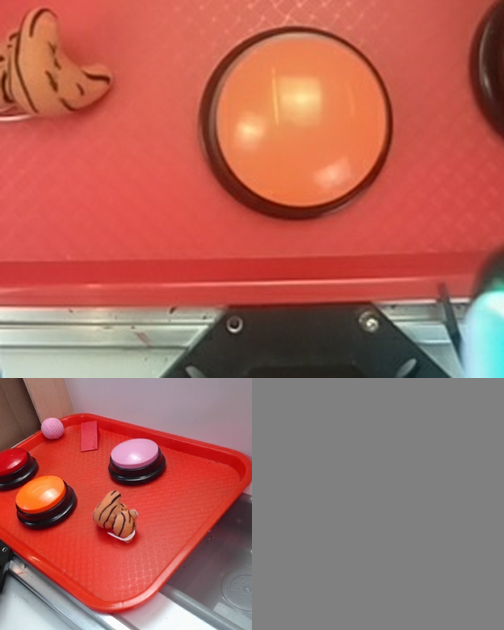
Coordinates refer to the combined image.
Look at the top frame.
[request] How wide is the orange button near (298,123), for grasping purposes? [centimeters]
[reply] 8.2 cm
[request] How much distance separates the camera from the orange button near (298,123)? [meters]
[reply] 0.258 m
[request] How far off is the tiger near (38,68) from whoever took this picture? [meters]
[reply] 0.249 m
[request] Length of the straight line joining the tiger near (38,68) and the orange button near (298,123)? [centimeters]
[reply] 10.8 cm
